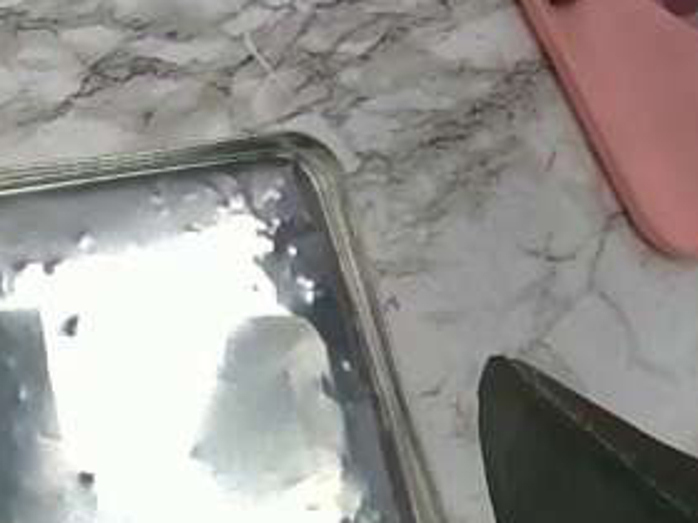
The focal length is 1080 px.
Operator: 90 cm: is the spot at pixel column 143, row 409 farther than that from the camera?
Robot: no
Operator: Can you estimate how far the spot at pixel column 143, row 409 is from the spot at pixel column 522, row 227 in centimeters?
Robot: 19.0
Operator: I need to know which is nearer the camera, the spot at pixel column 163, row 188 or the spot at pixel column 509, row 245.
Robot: spot at pixel column 163, row 188
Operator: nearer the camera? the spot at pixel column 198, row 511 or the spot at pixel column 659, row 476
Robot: spot at pixel column 659, row 476
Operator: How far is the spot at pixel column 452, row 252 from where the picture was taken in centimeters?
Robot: 44.4
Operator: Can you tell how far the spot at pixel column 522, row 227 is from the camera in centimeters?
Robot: 46.7
